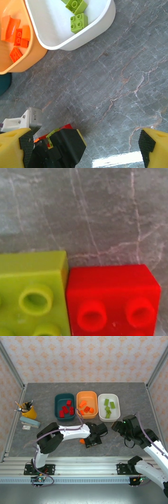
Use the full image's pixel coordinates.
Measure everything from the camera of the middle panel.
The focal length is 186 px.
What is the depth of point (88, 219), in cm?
6.7
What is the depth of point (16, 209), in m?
0.063
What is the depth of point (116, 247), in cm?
7.3
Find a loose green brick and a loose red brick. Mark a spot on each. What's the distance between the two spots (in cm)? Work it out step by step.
Loose green brick: pixel (14, 301), depth ≈ 5.8 cm
Loose red brick: pixel (112, 310), depth ≈ 6.5 cm
Offset in the image plane ≈ 3.1 cm
Depth offset = 6.5 − 5.8 = 0.7 cm
Straight-line distance = √(offset in the image plane² + depth offset²) = √(3.1² + 0.7²) = 3.2 cm
